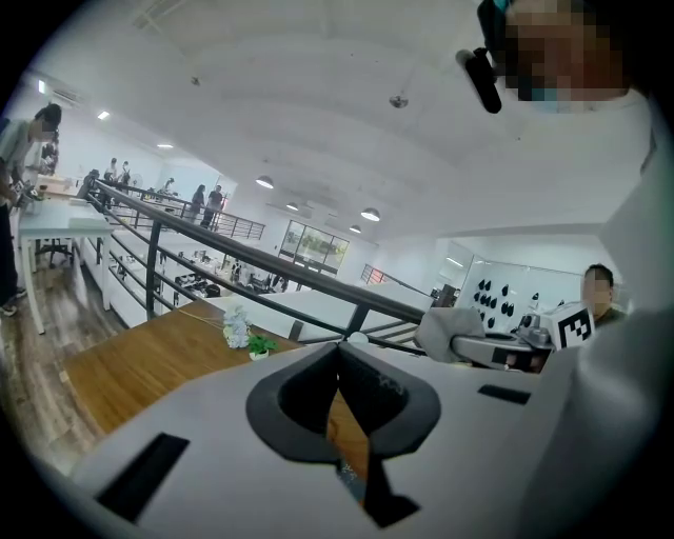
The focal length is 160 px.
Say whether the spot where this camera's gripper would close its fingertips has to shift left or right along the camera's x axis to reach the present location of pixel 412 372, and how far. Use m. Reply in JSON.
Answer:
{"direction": "right", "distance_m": 0.029}

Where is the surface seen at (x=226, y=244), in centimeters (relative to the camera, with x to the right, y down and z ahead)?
(-52.9, -10.8, 68.2)

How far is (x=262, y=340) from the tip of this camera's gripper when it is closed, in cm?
44.8

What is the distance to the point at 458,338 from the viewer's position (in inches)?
6.92

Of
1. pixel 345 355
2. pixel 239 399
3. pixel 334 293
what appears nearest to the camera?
pixel 239 399

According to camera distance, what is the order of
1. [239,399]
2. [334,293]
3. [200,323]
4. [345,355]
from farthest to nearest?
[334,293] → [200,323] → [345,355] → [239,399]

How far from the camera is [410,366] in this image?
0.233 feet

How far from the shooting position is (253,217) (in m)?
4.807

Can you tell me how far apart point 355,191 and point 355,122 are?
2.164 m

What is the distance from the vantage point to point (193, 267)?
72.3 cm

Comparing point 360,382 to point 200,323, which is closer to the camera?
point 360,382

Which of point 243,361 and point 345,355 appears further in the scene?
point 243,361

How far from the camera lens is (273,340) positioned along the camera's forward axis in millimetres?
572

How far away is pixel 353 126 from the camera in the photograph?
8.320 feet

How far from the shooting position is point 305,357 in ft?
0.277

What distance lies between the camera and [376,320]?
228.5 cm

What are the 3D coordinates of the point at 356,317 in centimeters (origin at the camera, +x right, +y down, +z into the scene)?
(10.1, 25.0, 76.1)

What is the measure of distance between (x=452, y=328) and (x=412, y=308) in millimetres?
617

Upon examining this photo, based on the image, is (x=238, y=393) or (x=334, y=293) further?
(x=334, y=293)

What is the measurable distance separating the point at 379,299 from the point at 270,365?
0.705 m

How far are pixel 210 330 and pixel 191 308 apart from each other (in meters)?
0.150

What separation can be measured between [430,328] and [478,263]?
5.053 meters

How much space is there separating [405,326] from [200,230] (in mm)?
2747

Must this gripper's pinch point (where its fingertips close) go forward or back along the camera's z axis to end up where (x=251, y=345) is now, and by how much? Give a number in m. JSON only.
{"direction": "forward", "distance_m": 0.310}

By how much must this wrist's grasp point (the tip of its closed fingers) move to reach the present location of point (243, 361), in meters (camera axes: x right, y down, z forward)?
(-0.295, 0.242, 0.302)

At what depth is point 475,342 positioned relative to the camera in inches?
6.14

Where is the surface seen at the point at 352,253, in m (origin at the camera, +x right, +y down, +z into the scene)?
(0.507, -0.428, 4.910)
